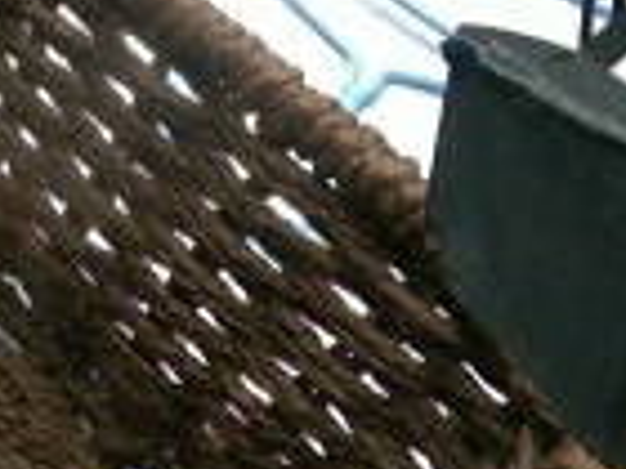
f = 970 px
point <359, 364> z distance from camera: 16.5 cm
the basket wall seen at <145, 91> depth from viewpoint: 16.9 cm
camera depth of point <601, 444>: 9.5 cm
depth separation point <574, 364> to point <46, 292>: 11.8 cm
